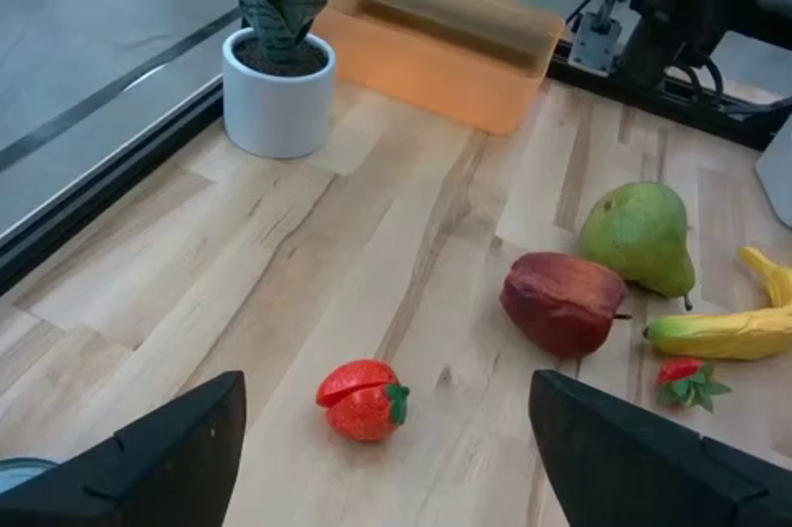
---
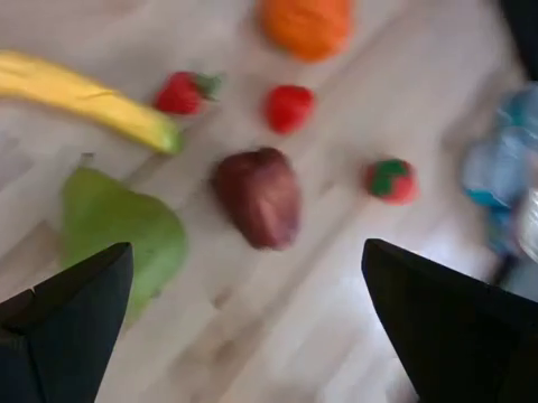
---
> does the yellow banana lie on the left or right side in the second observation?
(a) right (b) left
b
